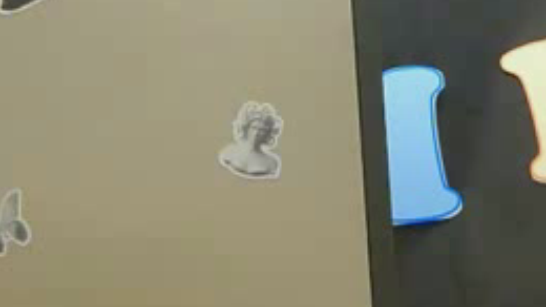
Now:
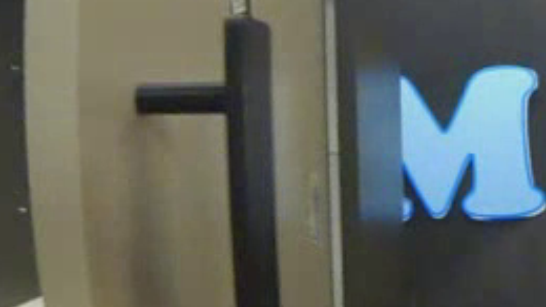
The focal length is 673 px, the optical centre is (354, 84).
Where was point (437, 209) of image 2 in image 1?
hidden
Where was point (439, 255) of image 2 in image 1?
hidden
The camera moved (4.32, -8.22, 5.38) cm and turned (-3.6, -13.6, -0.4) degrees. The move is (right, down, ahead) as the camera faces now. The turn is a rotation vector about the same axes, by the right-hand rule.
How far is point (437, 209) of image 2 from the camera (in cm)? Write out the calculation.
In image 1: hidden, so can't triangulate
Depth ≈ 113.2 cm
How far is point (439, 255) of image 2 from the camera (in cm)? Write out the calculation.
In image 1: hidden, so can't triangulate
Depth ≈ 111.4 cm
